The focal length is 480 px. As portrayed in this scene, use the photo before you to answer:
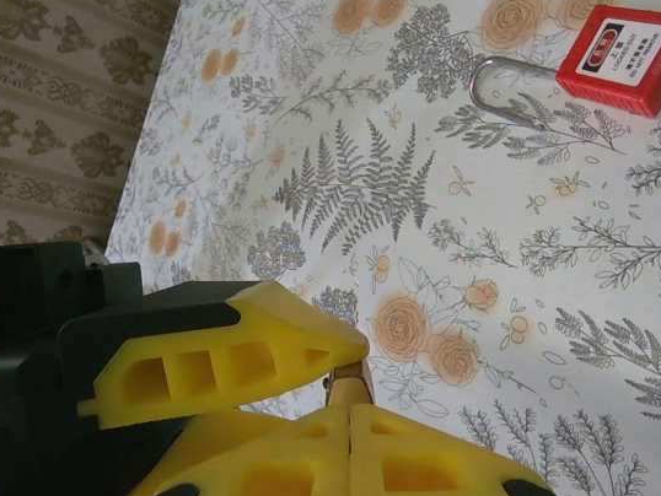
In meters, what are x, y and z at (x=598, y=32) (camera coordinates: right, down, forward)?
(0.124, -0.100, 0.216)

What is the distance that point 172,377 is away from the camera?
0.362ft

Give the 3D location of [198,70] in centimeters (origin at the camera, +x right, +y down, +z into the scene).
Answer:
(-15.3, -20.5, 55.5)

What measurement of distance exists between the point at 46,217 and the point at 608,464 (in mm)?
719

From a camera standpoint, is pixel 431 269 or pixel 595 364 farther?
pixel 431 269

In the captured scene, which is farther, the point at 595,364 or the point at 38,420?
the point at 595,364

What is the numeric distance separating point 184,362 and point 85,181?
67.9cm

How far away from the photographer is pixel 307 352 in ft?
0.39

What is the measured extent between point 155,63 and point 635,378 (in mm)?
721

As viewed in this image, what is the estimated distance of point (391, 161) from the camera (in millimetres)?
321

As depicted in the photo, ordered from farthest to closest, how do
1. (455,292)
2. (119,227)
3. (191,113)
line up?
(119,227)
(191,113)
(455,292)

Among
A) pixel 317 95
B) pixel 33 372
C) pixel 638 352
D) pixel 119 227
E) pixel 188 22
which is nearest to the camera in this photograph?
pixel 33 372

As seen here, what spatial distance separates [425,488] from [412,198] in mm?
243

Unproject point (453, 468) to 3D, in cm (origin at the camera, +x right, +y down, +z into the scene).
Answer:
(1.8, 3.1, 6.8)

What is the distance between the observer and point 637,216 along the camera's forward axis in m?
0.21

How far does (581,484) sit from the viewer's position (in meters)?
0.21

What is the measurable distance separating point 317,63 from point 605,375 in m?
0.31

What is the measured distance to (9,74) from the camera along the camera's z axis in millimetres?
606

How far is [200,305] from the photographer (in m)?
0.11

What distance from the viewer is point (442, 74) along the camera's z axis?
30.2cm

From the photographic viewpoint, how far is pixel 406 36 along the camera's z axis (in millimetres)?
330

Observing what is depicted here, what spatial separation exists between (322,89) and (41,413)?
1.085 ft

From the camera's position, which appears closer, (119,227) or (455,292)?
(455,292)
